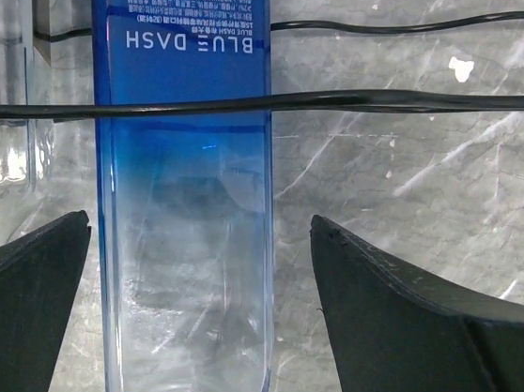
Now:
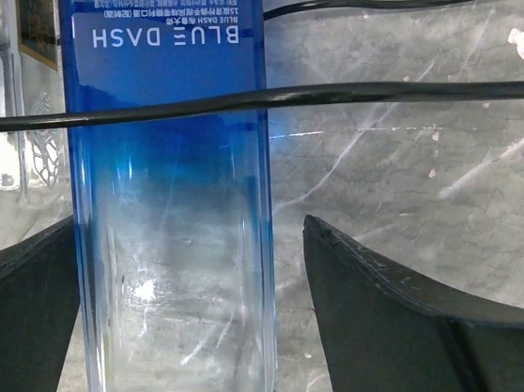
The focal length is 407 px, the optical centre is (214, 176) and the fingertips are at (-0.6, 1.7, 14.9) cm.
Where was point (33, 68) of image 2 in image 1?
[40, 64]
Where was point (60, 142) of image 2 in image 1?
[54, 137]
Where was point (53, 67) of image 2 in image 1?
[51, 65]
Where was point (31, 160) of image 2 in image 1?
[35, 153]
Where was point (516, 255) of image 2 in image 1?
[452, 243]
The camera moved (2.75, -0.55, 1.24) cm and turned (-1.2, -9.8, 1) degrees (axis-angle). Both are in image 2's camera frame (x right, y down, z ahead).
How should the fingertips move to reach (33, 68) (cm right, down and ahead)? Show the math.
In image 1: (40, 64)
Lens distortion: small
Without the rotation = (40, 64) rotated by (1.2, 9.8, -1) degrees = (115, 64)
Parallax in x = 115 - 33 = 82 px
Pixels from centre = 115 - 214 = -99 px
Depth = (focal length * move right - pixels from centre * move ahead) / parallax = (407 * 2.75 - (-99) * 1.24) / 82 = (1119.25 - (-122.76)) / 82 = 1242.01 / 82 = 15.1 cm
Right of the camera = (x - centre x) * depth / focal length = (33 - 214) * 15.1 / 407 = -6.7 cm
Down from the camera = (y - centre y) * depth / focal length = (68 - 176) * 15.1 / 407 = -4.0 cm
From the fingertips = (right, down, depth) - fingertips = (-6.7, -4.0, 15.1) - (-0.6, 1.7, 14.9) = (-6.1, -5.7, 0.2) cm
If I closed now, would that point be between the fingertips? no
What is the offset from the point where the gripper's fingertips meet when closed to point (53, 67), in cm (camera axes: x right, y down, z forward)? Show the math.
In image 1: (51, 65)
Lens distortion: small
Without the rotation = (51, 65) rotated by (1.2, 9.8, -1) degrees = (125, 64)
Parallax in x = 125 - 53 = 72 px
Pixels from centre = 125 - 214 = -89 px
Depth = (focal length * move right - pixels from centre * move ahead) / parallax = (407 * 2.75 - (-89) * 1.24) / 72 = (1119.25 - (-110.36)) / 72 = 1229.61 / 72 = 17.1 cm
Right of the camera = (x - centre x) * depth / focal length = (53 - 214) * 17.1 / 407 = -6.8 cm
Down from the camera = (y - centre y) * depth / focal length = (67 - 176) * 17.1 / 407 = -4.6 cm
From the fingertips = (right, down, depth) - fingertips = (-6.8, -4.6, 17.1) - (-0.6, 1.7, 14.9) = (-6.2, -6.3, 2.2) cm
If I closed now, would that point be between the fingertips? no
